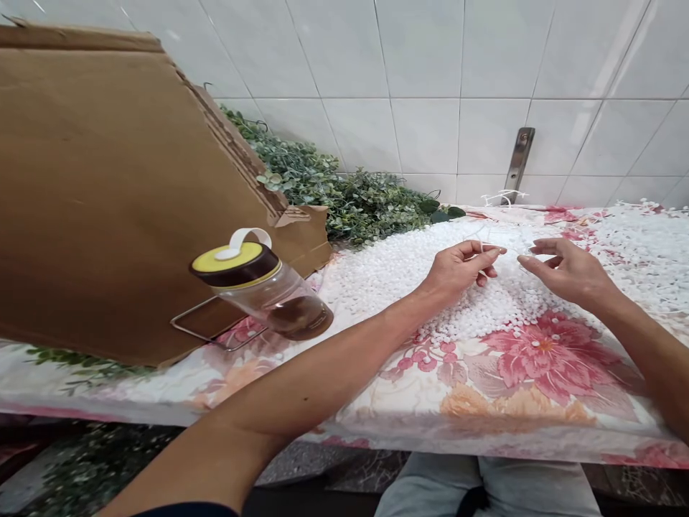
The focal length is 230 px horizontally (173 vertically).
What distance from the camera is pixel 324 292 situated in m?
0.458

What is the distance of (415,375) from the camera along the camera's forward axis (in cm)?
27.6

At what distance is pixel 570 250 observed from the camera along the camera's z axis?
0.210m

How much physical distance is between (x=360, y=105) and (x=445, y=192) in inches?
11.89

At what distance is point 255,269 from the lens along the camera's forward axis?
11.46 inches

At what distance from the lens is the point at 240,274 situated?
0.290 m

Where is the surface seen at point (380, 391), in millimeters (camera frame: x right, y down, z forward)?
(42, 206, 281)

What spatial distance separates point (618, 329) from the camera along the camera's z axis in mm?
154

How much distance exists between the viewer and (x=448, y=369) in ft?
0.868

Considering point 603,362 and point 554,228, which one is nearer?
point 603,362

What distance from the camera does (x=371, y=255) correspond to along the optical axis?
1.529 feet

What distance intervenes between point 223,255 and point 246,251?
0.018 metres

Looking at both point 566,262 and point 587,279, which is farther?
point 566,262

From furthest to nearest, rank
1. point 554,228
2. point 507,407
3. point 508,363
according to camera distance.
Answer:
point 554,228
point 508,363
point 507,407

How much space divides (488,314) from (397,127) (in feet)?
1.836

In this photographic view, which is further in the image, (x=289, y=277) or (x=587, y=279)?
(x=289, y=277)

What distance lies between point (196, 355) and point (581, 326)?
544 millimetres

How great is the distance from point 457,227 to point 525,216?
0.732 feet

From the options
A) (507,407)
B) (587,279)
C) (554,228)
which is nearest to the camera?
(587,279)

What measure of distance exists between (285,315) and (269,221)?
0.587 ft

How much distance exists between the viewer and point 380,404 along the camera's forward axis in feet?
0.887

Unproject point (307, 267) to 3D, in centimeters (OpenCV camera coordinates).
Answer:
(-5.7, 2.3, 50.1)

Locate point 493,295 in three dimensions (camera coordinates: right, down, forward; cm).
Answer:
(21.8, 7.8, 30.1)
